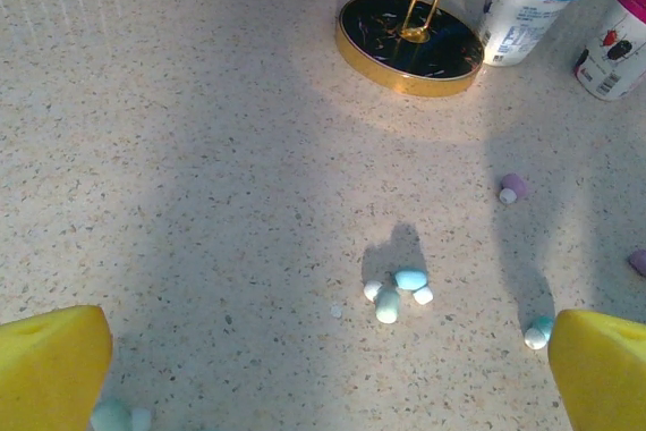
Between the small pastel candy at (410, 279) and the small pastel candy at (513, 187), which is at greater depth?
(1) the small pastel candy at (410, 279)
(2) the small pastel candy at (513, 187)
2

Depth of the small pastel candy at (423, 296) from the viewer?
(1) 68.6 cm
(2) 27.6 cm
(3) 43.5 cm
2

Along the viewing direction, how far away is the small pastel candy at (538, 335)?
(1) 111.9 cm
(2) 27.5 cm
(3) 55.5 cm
2

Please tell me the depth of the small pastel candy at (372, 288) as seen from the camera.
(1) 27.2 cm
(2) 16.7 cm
1

